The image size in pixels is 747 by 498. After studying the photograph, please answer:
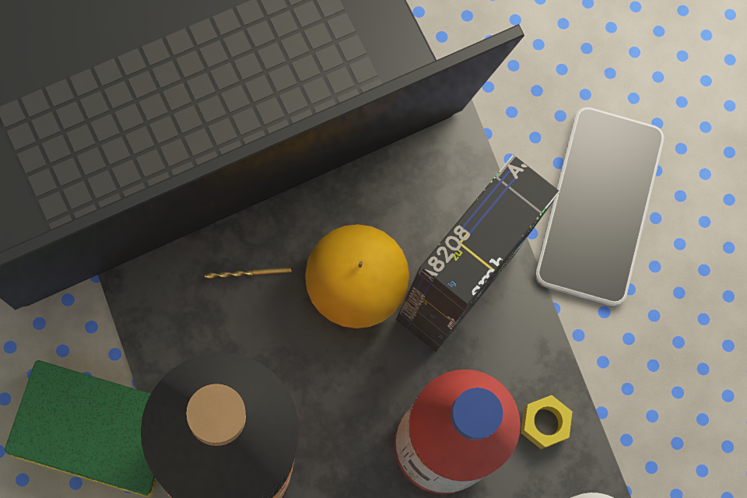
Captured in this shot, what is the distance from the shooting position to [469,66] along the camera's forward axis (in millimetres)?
970

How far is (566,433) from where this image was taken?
1108 millimetres

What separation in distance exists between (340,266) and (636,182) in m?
0.242

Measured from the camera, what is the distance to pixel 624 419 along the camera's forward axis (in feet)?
3.712

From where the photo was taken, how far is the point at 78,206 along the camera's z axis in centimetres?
112.5

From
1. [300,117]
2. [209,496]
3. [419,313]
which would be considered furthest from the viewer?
[300,117]

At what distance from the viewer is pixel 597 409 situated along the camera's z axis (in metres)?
1.132

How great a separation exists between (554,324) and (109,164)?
343 millimetres

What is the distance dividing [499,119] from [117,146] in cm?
28.3

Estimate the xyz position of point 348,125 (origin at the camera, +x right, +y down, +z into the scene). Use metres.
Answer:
(-0.016, -0.077, 0.979)

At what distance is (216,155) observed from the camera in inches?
44.88

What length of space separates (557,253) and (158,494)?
334mm

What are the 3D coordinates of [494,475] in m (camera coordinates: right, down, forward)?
(0.086, 0.161, 1.115)

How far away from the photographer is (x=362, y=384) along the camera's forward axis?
1.123 metres

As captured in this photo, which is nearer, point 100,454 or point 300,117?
point 100,454

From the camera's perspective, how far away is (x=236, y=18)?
1165 millimetres

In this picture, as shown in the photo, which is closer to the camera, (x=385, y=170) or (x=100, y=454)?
(x=100, y=454)
